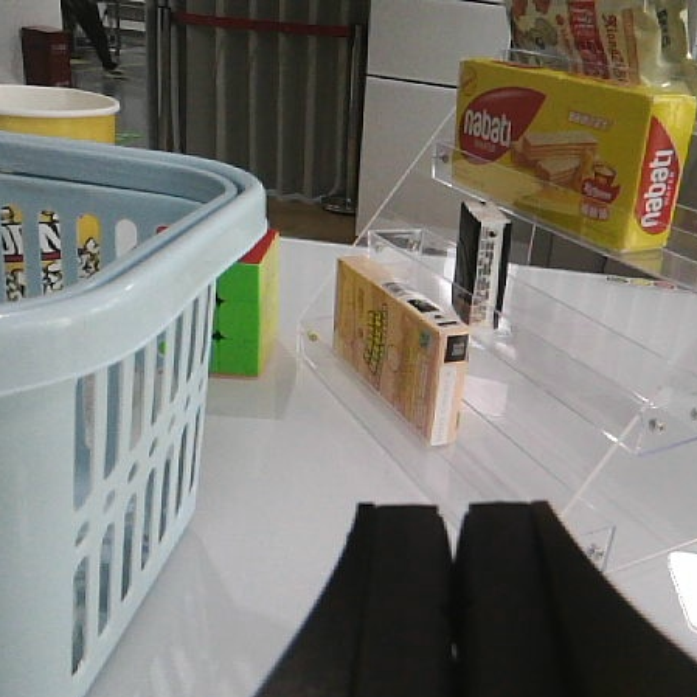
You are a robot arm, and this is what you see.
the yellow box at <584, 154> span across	9 centimeters.
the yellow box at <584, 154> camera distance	47 centimeters.
